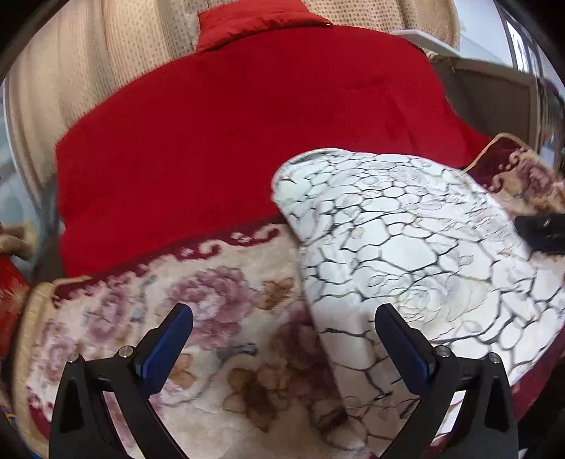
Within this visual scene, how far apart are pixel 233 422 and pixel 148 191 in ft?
1.52

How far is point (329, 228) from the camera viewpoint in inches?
7.46

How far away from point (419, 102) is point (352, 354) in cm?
63.4

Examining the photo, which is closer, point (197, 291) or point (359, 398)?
point (359, 398)

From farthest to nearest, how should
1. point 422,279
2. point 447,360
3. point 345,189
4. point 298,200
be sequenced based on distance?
1. point 298,200
2. point 345,189
3. point 422,279
4. point 447,360

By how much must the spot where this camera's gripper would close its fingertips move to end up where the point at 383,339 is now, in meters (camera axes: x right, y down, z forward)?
(0.050, 0.012, -0.040)

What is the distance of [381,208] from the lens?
0.17 m

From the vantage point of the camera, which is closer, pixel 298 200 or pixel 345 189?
pixel 345 189

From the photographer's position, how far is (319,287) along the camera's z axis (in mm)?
164

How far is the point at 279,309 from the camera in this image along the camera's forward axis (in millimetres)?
230

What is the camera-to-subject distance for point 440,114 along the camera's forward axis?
42.1 centimetres

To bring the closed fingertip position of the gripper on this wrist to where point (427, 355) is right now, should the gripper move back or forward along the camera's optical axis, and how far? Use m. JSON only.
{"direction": "back", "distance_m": 0.071}

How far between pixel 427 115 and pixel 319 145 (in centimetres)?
34.3

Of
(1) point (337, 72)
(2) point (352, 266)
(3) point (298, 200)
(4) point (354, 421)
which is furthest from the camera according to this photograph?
(1) point (337, 72)

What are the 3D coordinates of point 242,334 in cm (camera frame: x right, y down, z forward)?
(-4.1, 9.7, 21.6)

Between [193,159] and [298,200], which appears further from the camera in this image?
[193,159]

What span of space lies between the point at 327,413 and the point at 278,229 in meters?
0.27

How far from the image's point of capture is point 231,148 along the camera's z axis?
416 millimetres

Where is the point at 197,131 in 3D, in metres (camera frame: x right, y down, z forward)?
(-0.186, -0.246, 0.411)

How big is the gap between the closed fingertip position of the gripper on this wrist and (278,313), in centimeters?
10.4

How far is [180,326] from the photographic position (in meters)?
0.09

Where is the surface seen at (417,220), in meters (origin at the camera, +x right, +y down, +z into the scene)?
(0.110, -0.018, 0.153)

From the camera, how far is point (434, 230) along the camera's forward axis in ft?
0.47

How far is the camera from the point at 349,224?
0.18 metres

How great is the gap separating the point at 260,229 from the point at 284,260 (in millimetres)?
90

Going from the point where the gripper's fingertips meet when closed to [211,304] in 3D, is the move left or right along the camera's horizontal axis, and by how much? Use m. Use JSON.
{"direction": "left", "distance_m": 0.086}

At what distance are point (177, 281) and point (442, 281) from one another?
0.32m
